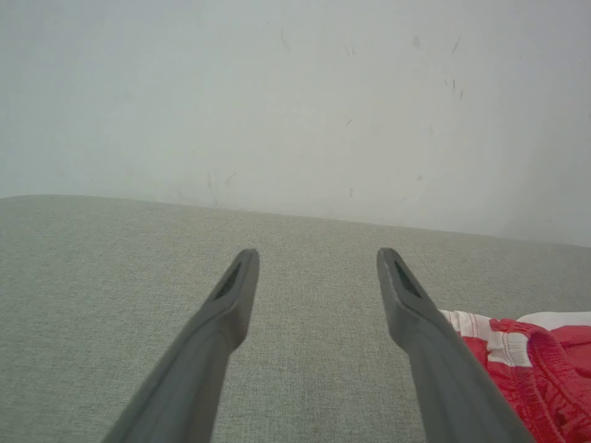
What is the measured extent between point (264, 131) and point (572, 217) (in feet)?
2.183

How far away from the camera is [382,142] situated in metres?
0.523

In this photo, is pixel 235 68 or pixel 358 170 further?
pixel 358 170

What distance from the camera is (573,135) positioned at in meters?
0.493

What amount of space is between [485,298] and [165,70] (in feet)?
1.765

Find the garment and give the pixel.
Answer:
(583, 381)

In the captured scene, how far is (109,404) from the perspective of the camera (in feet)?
0.619

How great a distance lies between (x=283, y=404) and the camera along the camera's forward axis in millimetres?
192

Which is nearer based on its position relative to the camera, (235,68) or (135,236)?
(135,236)

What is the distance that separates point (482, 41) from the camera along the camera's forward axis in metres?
0.431

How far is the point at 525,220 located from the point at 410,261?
0.430 meters

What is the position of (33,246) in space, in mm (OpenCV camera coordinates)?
(-262, 25, 326)

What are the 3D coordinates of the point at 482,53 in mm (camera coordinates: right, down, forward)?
(296, -267, 440)

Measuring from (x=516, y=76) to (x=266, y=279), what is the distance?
20.29 inches

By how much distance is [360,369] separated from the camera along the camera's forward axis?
214 mm

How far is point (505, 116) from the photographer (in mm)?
486

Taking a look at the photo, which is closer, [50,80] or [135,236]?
[135,236]

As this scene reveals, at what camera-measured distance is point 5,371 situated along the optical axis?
20.2 centimetres
